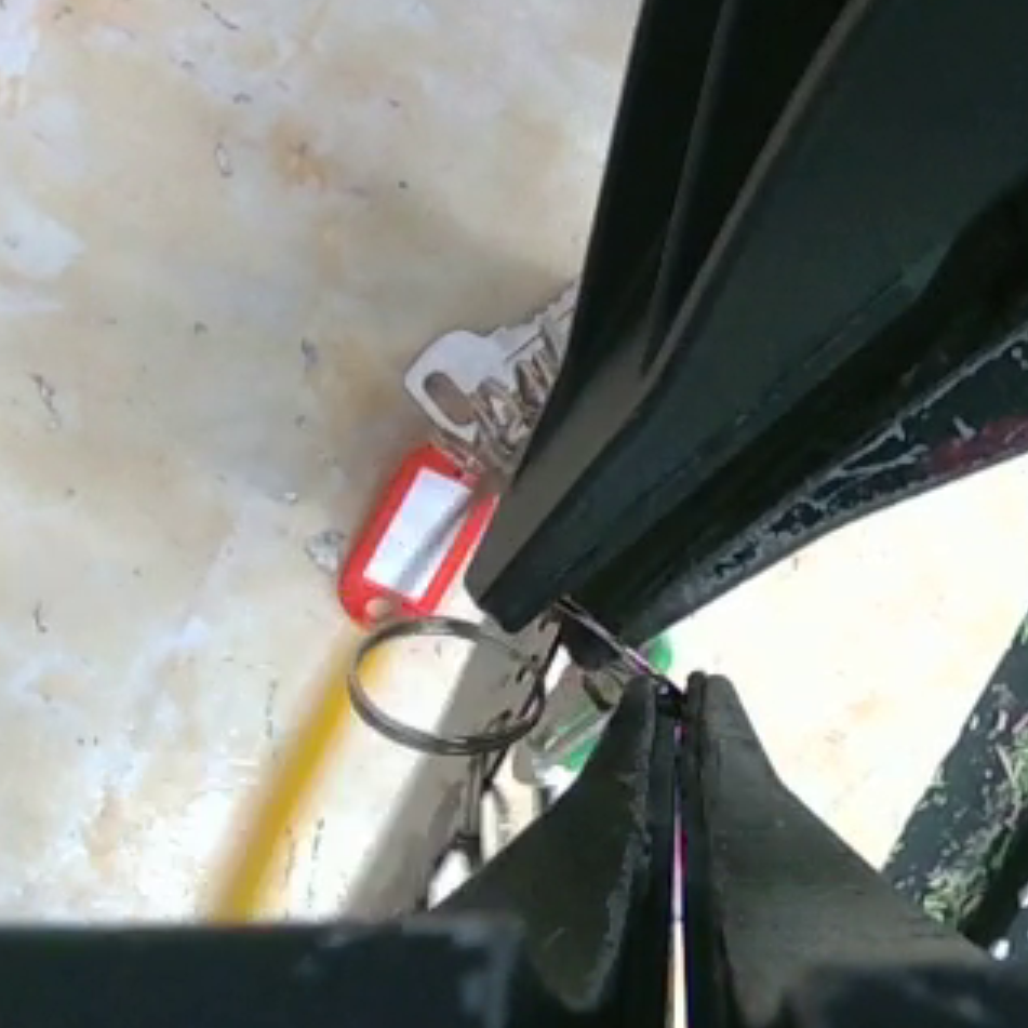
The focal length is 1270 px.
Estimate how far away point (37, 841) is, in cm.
27.9
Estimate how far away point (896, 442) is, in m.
0.111
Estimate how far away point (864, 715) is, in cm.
32.3
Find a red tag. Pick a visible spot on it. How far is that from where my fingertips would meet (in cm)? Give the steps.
Where the fingertips would meet: at (686, 710), depth ~ 14.9 cm
Red tag: at (419, 536), depth ~ 28.5 cm
Forward = object depth - fingertip depth = 28.5 - 14.9 = 13.6 cm
Right of the fingertips ~ -5.9 cm
Down from the fingertips ~ -2.1 cm
Total distance = sqrt(forward**2 + right**2 + down**2) = sqrt(13.6**2 + (-5.9)**2 + (-2.1)**2) = 15.0 cm
